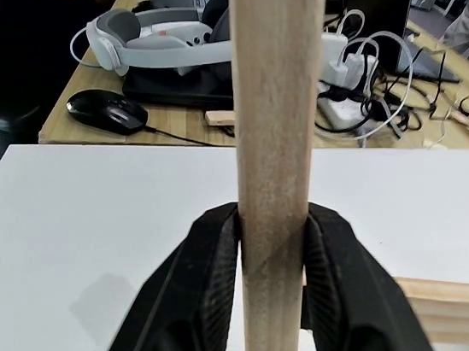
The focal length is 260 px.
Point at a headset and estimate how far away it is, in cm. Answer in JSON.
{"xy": [154, 29], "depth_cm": 48.4}
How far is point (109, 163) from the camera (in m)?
0.332
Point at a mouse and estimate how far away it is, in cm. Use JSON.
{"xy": [107, 109], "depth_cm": 36.9}
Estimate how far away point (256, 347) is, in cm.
10.6
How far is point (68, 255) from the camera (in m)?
0.249
